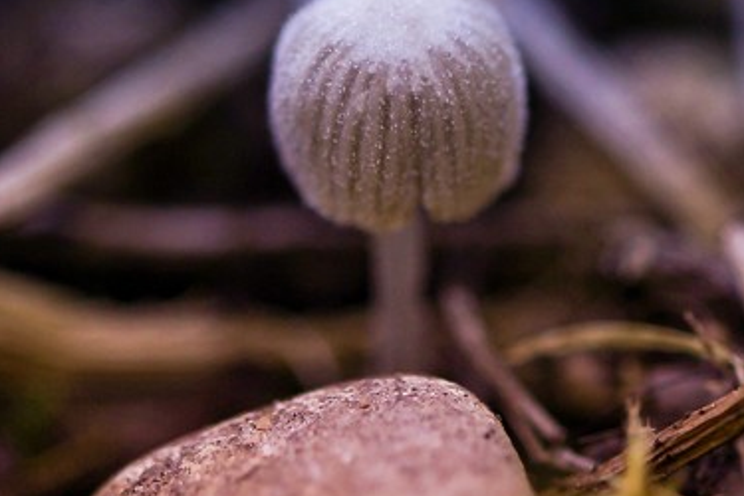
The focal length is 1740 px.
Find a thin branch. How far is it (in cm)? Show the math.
Pixel: (262, 229)
Endpoints: (16, 229), (588, 229)
Size in the image = 588 - 16 = 572 px
Real size ≈ 2.5 cm
Depth = focal length · real size / size in the image = 1740 · 2.5 / 572 = 7.6 cm
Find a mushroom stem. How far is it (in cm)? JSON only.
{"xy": [399, 300], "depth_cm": 6.6}
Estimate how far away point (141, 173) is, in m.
0.082
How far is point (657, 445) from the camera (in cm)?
5.4
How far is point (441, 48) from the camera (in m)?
0.058
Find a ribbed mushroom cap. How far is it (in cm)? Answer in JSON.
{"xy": [397, 102], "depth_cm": 5.8}
